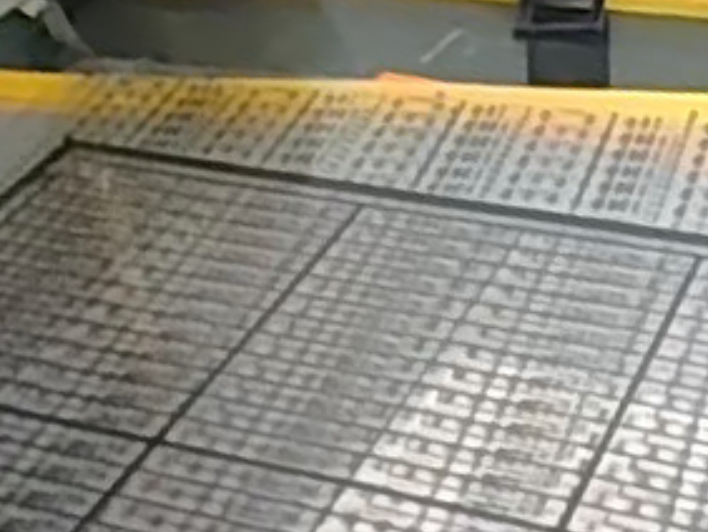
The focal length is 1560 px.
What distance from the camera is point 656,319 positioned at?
0.478 meters

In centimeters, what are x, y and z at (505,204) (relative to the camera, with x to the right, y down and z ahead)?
(5.4, -2.2, 54.9)

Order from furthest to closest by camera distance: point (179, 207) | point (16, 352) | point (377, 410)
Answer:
point (179, 207)
point (16, 352)
point (377, 410)

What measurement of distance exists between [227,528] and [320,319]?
9.9 cm

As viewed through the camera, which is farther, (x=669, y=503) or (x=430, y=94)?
(x=430, y=94)

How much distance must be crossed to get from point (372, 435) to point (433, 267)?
0.087m

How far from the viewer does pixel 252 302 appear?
0.513m

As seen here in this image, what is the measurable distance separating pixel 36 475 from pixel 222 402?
0.186 feet

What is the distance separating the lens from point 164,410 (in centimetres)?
46.9

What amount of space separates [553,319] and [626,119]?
0.133m

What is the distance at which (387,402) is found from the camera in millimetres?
460

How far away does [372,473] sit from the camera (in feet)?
1.416

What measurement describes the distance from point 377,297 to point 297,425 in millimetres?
66

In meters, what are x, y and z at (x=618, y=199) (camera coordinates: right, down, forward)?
(0.093, -0.023, 0.542)

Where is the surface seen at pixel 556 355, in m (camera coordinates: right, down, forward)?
(0.061, 0.027, 0.467)

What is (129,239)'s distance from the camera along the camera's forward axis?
1.820 ft

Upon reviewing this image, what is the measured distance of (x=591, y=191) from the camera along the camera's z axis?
1.797 ft

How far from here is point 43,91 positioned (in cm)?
66.9

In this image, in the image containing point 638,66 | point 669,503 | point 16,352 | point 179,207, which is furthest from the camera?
point 638,66

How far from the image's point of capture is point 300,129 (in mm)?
612

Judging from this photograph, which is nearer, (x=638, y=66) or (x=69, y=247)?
(x=69, y=247)

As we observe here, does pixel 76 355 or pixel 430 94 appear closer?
pixel 76 355

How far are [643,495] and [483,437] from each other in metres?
0.051
